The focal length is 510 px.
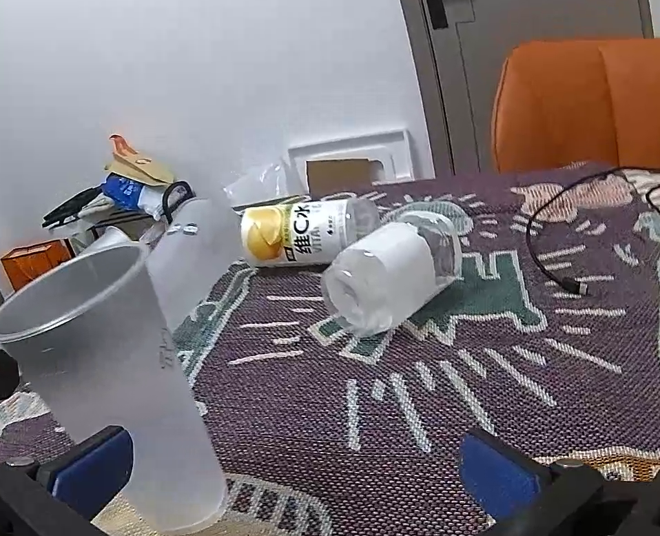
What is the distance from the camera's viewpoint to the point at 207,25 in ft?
5.622

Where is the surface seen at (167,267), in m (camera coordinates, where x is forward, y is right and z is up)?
(0.441, -0.144, 0.002)

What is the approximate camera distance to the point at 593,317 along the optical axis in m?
0.331

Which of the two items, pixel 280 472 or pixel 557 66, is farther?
pixel 557 66

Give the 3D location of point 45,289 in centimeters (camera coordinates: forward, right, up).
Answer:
(22.3, -13.8, -0.9)

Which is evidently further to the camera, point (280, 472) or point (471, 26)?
point (471, 26)

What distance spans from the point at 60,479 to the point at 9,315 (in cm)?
14.8

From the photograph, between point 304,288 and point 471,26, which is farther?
point 471,26

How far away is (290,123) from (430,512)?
1.763m

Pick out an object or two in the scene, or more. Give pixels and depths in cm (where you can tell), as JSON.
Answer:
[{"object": "black cable", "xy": [573, 286]}, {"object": "white-labelled bottle", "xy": [388, 273], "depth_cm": 34.5}]

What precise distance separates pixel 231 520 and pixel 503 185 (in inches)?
18.57

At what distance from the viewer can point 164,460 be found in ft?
0.712

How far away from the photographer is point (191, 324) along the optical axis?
44.5cm

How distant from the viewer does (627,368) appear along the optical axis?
0.914 feet

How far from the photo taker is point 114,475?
0.109m

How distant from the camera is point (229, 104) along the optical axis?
1855 mm

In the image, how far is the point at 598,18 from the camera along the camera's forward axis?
139.9cm

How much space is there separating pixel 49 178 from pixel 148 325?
7.632 ft
